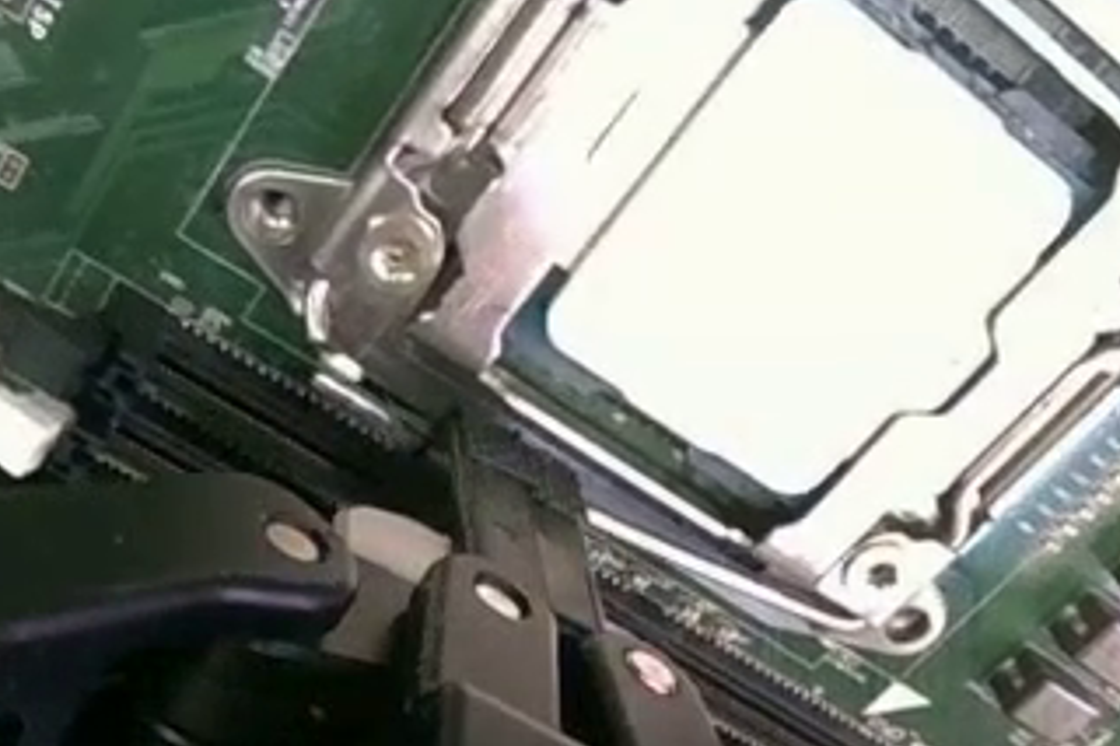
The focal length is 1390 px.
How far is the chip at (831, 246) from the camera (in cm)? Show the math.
True size ≈ 4.4 cm
Edge pixels: (681, 436), (960, 85)
Apparent size = √((960 − 681)² + (436 − 85)²) = 448 px
Depth = focal length × true size ÷ apparent size = 1390 × 4.4 ÷ 448 = 13.7 cm
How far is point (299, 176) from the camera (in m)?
0.145
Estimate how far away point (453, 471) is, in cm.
14.9
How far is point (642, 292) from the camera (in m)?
0.145
